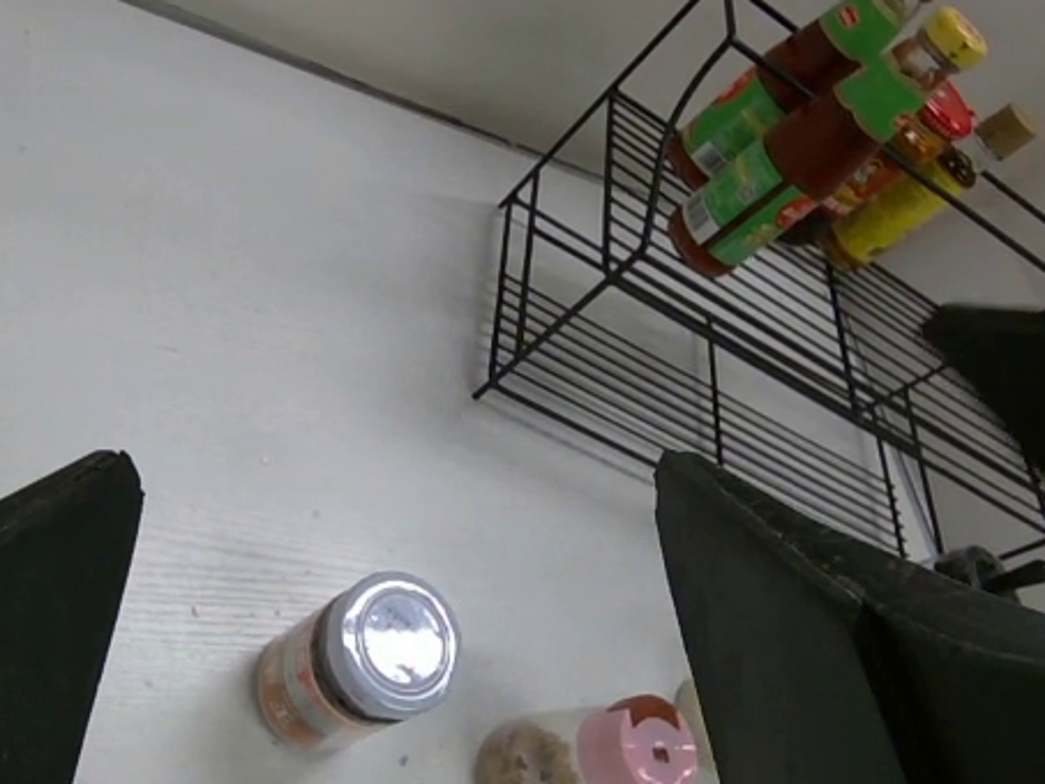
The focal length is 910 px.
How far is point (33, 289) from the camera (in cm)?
47.4
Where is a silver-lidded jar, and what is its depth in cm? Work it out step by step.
Position in the image: (370, 658)
Edge pixels: (321, 610), (396, 723)
Span in the image = √((396 - 321)² + (723 - 610)²) = 136 px
True span ≈ 5.5 cm
Distance from the camera = focal length · true span / span in the image = 910 · 5.5 / 136 = 36.8 cm
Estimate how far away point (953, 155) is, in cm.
59.5
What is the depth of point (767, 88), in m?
0.550
